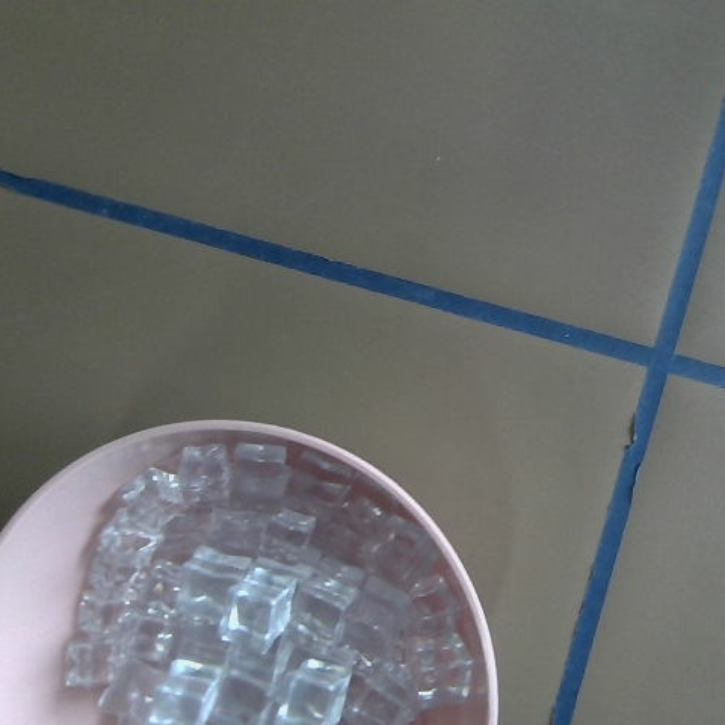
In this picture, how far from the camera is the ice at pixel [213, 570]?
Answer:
12.0 inches
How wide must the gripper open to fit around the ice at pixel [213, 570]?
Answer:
0.8 inches
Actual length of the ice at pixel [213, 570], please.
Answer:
1.3 inches
